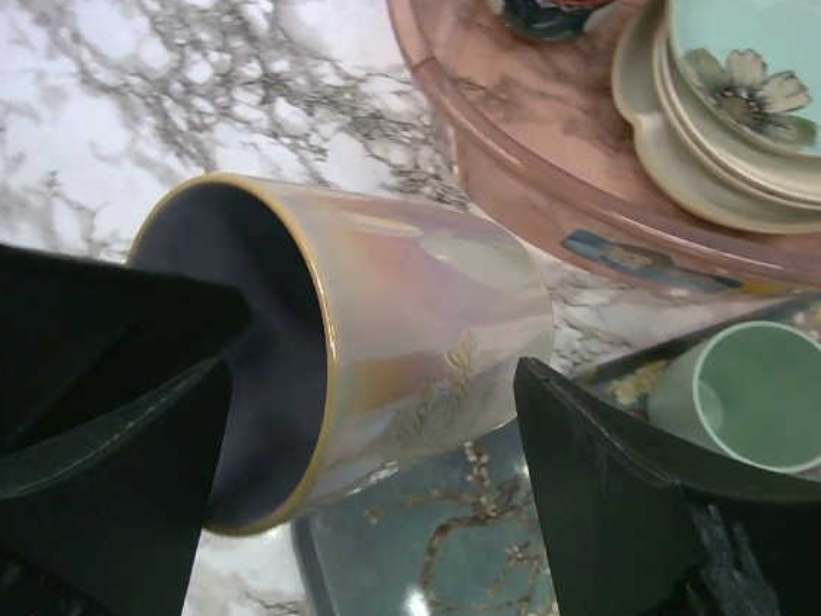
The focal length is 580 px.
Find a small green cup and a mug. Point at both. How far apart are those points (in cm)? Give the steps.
Small green cup: at (757, 396), depth ≈ 33.9 cm
Mug: at (399, 313), depth ≈ 13.0 cm
Difference in the image plane ≈ 22.3 cm
Depth difference = 33.9 − 13.0 = 20.9 cm
Distance = √(difference in the image plane² + depth difference²) = √(22.3² + 20.9²) = 30.6 cm
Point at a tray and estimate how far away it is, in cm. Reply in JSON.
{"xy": [433, 556], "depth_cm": 38.3}
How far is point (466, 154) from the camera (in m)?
0.39
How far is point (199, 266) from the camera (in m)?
0.17
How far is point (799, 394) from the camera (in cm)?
30.7
